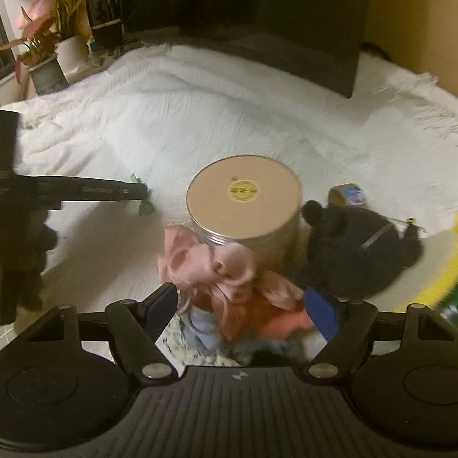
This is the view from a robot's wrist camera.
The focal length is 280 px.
The width across the tan lid works out to 7.3 centimeters.
The depth of the tan lid is 17.7 centimeters.
Between the pink bow and the dark screen, the one that lies farther from the camera is the dark screen.
In this image, the depth of the black plush is roughly 17.7 centimeters.
